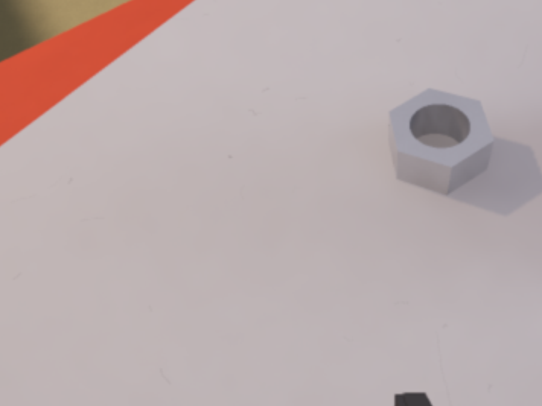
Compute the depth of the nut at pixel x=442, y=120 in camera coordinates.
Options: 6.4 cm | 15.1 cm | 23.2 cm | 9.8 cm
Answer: 23.2 cm
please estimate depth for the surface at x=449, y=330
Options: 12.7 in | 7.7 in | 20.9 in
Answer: 7.7 in
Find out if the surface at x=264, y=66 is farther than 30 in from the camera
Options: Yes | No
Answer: No
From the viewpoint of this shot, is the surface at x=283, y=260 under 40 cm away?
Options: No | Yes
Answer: Yes
